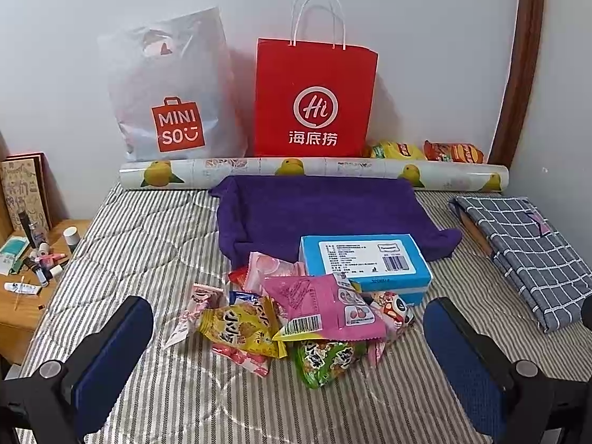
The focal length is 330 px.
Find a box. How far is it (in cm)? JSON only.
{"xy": [366, 268], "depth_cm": 37.2}
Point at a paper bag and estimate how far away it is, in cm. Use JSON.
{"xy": [314, 98], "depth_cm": 58.4}
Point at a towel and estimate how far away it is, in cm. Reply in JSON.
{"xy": [321, 215], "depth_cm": 56.1}
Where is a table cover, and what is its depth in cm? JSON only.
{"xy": [199, 411], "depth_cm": 26.2}
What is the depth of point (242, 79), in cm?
66.3
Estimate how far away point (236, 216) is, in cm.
49.4
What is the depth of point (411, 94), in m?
0.72
